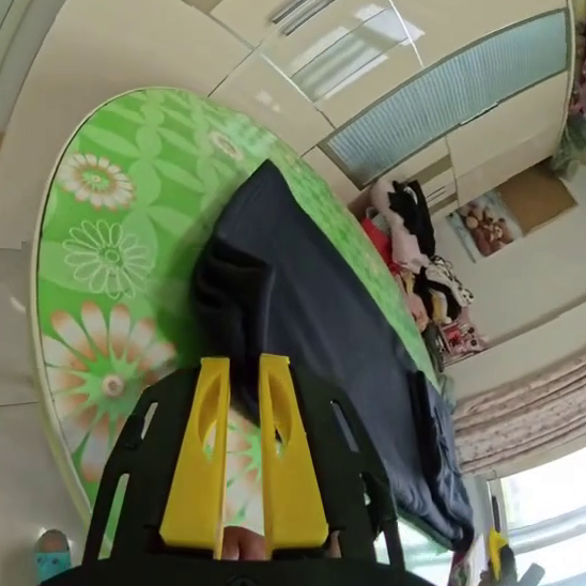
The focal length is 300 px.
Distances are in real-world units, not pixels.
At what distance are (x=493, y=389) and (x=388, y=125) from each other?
6.137 ft

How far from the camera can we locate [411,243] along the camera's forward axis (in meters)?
1.392

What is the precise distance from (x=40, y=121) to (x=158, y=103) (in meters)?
0.531

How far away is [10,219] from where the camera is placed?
2.254 feet

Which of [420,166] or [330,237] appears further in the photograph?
[420,166]

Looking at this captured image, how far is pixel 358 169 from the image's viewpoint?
134.5 cm

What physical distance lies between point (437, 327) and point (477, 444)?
88.6 cm

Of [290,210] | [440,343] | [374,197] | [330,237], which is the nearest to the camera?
[290,210]

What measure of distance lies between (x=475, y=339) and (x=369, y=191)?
4.678 feet

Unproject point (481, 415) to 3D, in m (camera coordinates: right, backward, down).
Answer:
(1.385, -1.844, 0.771)

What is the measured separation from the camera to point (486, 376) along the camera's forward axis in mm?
1985

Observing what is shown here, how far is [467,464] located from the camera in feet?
5.914

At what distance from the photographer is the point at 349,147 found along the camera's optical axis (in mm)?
1193

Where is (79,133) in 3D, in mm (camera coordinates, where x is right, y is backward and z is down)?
(-165, -196, -145)

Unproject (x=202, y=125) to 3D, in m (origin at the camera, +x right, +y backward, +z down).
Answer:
(-0.118, -0.402, -0.251)

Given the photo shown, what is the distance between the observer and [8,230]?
0.706m

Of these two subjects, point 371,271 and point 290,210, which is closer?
point 290,210

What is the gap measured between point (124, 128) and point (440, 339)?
2360 mm

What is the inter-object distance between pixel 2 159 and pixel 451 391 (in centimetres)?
266.3

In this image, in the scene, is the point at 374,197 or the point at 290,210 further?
the point at 374,197

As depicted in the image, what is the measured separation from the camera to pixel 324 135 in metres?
1.093

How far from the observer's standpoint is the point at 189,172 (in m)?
0.295

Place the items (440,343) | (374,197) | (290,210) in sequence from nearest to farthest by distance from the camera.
1. (290,210)
2. (374,197)
3. (440,343)
